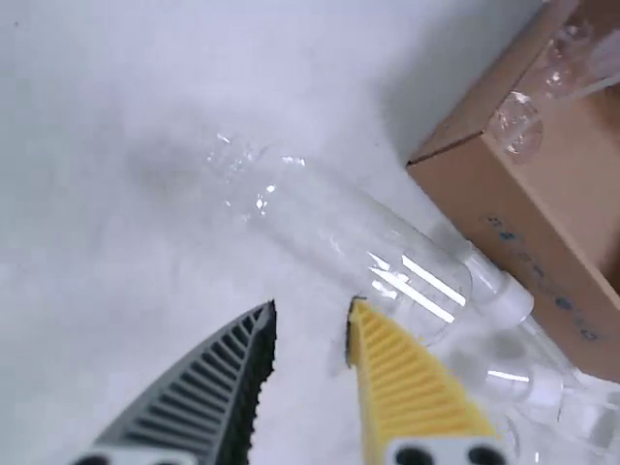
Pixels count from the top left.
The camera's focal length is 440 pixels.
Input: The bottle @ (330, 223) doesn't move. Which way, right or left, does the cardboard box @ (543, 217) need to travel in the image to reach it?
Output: Left
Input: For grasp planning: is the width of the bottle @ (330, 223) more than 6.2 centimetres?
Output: No
